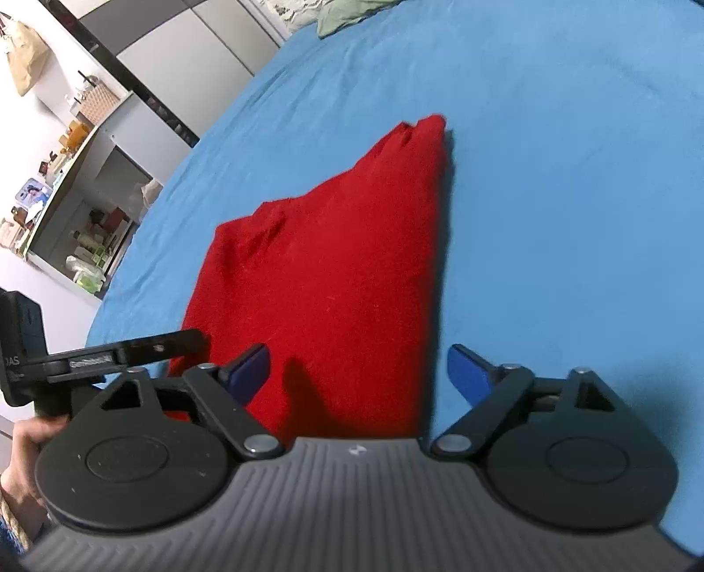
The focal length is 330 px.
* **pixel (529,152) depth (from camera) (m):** 0.194
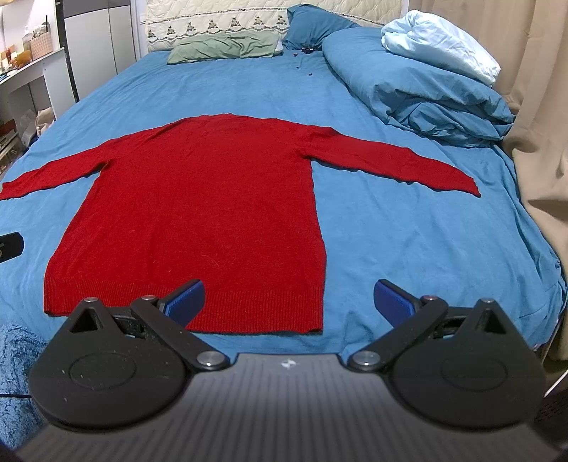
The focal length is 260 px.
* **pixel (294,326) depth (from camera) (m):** 0.275
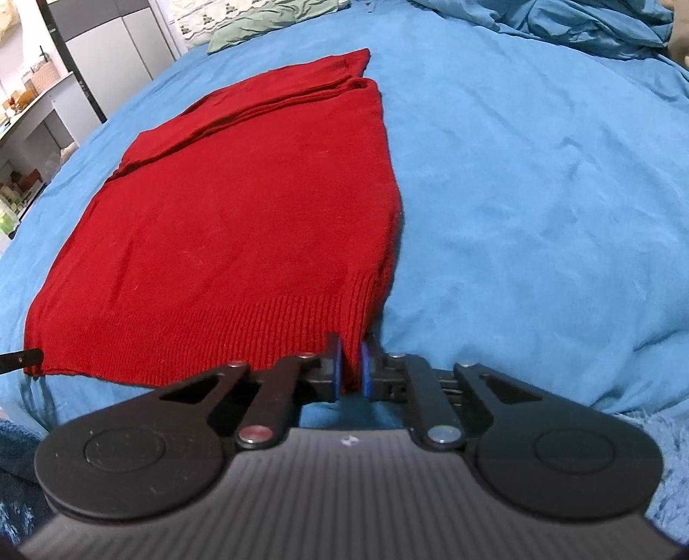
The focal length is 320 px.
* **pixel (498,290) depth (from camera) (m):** 0.166
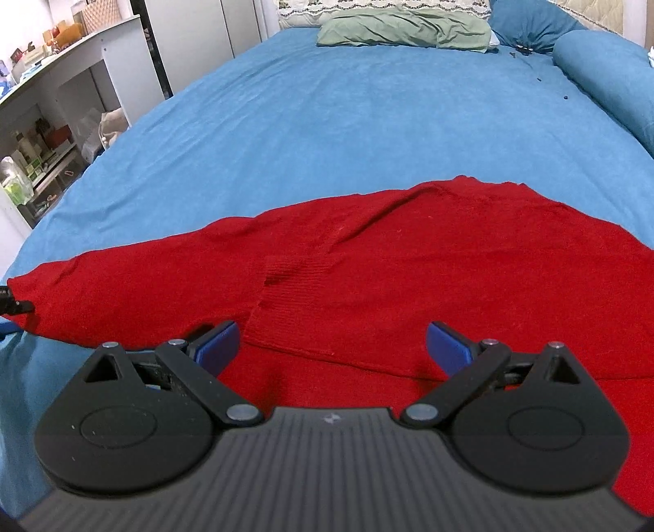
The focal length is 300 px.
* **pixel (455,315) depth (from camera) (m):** 0.231
